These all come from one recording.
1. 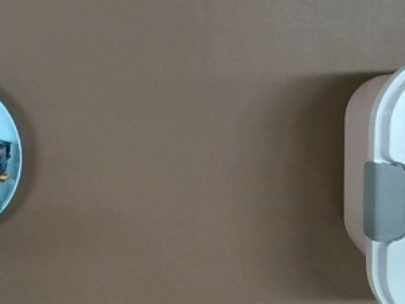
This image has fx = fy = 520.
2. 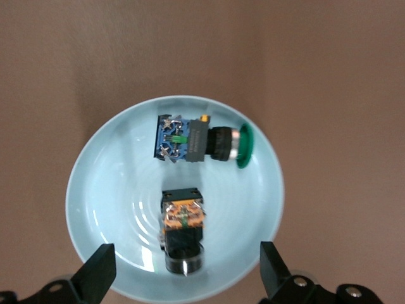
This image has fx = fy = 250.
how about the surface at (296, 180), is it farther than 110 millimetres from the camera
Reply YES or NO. YES
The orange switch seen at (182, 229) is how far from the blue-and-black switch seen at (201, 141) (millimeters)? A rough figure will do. 74
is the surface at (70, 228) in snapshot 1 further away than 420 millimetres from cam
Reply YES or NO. YES
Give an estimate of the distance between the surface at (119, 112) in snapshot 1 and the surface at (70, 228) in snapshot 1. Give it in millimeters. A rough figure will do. 142
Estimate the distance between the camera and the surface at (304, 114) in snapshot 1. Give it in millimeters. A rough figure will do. 584
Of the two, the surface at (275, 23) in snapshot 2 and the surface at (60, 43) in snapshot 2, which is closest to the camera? surface at (60, 43) in snapshot 2
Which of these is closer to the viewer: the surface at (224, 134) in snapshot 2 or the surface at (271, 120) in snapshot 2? surface at (224, 134) in snapshot 2
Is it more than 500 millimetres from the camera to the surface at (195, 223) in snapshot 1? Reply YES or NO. YES
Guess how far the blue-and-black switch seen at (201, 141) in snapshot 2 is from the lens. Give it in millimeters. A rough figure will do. 191
